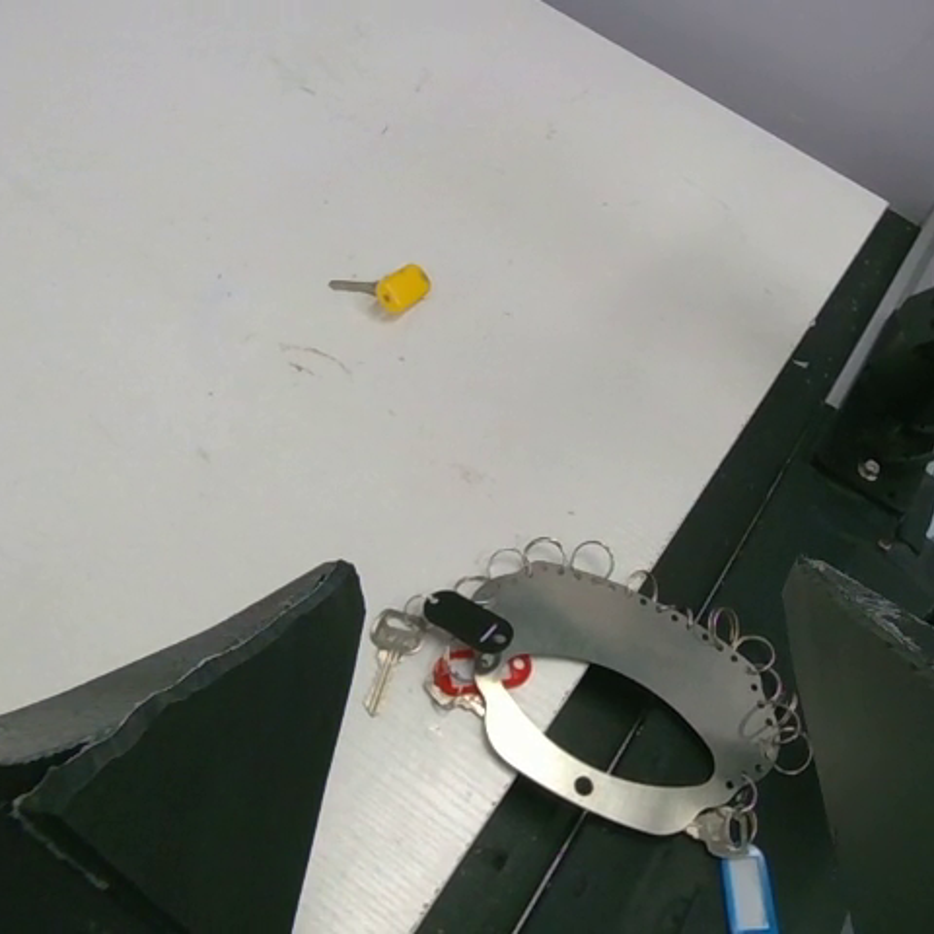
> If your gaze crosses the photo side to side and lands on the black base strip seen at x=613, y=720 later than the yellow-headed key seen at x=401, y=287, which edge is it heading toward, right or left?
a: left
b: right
b
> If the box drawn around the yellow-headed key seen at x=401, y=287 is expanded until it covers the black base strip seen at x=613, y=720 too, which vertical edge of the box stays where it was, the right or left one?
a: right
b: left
b
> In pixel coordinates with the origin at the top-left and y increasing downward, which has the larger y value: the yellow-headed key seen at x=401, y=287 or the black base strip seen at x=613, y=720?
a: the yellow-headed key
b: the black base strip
b
